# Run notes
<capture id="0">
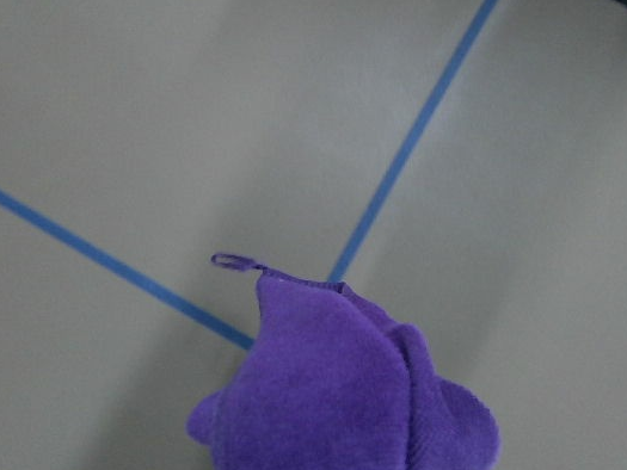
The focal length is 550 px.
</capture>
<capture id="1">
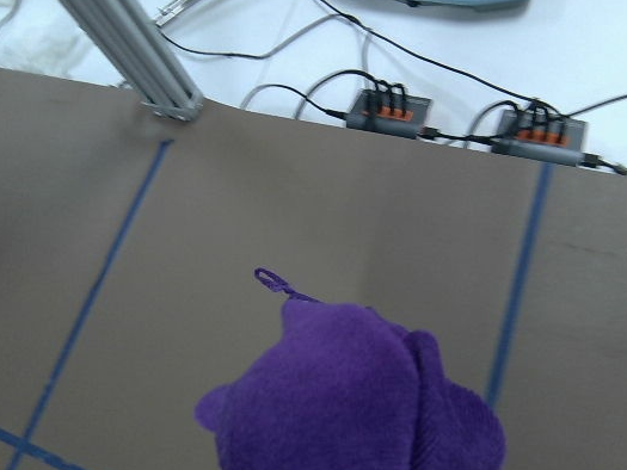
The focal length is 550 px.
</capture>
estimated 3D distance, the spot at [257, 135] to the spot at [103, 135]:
18cm
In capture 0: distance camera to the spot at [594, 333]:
41cm
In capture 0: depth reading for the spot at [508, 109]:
43cm
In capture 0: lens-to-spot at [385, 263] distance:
41cm
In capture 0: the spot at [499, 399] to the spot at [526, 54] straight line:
27cm
